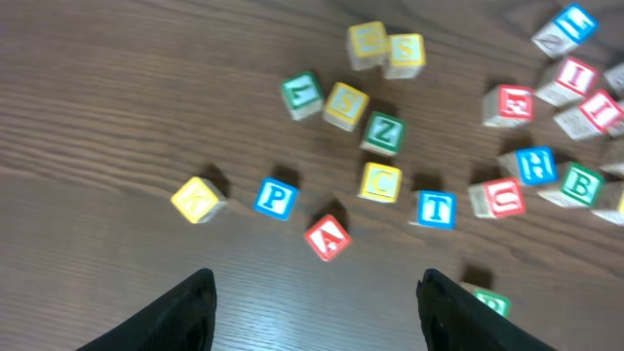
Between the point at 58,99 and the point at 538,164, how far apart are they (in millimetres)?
465

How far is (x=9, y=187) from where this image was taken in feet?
1.012

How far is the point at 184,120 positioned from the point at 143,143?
46mm

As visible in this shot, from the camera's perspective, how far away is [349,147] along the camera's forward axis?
12.22 inches

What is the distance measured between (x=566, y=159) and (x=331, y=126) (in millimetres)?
233

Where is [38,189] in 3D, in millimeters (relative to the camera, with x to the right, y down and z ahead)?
(-271, 13, 308)

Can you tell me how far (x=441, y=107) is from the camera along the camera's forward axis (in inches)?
12.39

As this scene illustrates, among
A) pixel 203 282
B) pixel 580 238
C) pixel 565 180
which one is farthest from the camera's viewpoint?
pixel 580 238

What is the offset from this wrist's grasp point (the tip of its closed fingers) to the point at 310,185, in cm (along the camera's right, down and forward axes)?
(-0.3, -2.4, 21.1)

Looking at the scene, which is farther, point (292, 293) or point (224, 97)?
point (224, 97)

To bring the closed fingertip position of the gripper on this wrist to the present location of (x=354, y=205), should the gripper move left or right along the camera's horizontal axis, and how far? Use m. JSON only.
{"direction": "right", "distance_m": 0.039}

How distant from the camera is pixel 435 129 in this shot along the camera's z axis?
31.2 centimetres

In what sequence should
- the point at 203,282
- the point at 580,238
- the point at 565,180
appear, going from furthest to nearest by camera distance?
the point at 580,238, the point at 565,180, the point at 203,282

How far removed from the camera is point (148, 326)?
0.062 m

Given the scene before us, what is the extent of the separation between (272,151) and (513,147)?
23.7 centimetres

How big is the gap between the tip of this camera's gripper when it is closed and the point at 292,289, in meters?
0.213

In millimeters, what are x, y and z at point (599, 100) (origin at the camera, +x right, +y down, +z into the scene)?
(256, -67, 282)

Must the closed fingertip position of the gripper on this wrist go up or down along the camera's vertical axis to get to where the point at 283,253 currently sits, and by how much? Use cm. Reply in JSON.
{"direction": "down", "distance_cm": 3.9}

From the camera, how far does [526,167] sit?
276mm

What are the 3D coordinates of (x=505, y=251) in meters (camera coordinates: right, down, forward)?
(0.181, 0.071, 0.298)

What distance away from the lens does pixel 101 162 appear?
0.311 m

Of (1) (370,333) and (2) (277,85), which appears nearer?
(1) (370,333)

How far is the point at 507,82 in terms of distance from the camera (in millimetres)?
317

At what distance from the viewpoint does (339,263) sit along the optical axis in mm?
298

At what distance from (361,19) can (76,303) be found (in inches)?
15.51

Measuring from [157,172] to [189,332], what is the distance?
0.263 metres

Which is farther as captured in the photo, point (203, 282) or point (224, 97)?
point (224, 97)
